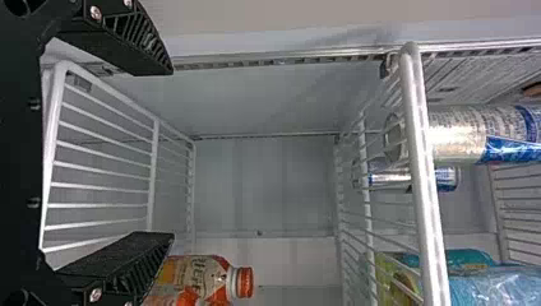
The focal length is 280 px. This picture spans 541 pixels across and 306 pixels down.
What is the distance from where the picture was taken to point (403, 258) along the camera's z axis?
35.4 centimetres

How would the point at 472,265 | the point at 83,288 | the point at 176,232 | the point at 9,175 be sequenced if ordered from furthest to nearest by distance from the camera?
the point at 176,232, the point at 472,265, the point at 83,288, the point at 9,175

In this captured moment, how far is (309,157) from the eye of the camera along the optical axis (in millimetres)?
541

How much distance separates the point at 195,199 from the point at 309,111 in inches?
11.35

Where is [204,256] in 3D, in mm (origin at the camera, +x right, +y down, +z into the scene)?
(-95, 143, 374)

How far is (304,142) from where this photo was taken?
0.545 meters

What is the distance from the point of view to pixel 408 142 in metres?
0.189

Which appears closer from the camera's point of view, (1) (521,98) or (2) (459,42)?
(2) (459,42)

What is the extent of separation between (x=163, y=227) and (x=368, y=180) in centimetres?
38.8

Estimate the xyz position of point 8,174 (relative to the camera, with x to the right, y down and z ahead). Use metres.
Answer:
(-0.066, 0.006, 0.068)

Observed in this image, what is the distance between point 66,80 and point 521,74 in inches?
17.82

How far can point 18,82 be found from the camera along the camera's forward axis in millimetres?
70

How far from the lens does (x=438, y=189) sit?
0.373 m

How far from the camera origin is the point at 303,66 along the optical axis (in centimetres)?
26.3

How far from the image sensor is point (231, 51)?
9.46 inches

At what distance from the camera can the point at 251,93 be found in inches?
12.99

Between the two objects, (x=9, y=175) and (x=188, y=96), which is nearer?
(x=9, y=175)

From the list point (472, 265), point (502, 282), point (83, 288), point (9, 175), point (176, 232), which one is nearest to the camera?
point (9, 175)

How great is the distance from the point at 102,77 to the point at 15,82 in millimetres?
232

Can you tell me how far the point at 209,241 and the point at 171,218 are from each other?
8.6 centimetres

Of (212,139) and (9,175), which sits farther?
(212,139)

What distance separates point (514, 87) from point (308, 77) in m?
0.254

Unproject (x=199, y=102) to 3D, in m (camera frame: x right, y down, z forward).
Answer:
(-0.096, -0.063, 0.354)
